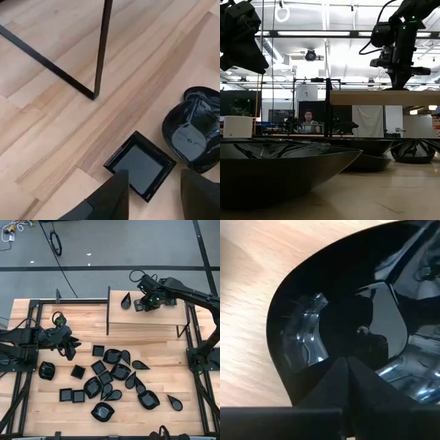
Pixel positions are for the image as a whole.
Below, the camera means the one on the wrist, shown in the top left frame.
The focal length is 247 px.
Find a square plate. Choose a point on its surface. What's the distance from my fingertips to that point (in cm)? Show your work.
Where the fingertips would meet: pixel (157, 182), depth: about 11.0 cm
Square plate: pixel (140, 164), depth: about 28.4 cm
Forward = object depth - fingertip depth = 28.4 - 11.0 = 17.4 cm
Right of the fingertips: about -0.3 cm
Down from the fingertips: about 1.0 cm
Distance = sqrt(forward^2 + right^2 + down^2) = sqrt(17.4^2 + (-0.3)^2 + 1.0^2) = 17.4 cm
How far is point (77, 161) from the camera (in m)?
0.28
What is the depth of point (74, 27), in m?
0.38
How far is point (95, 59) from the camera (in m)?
0.35
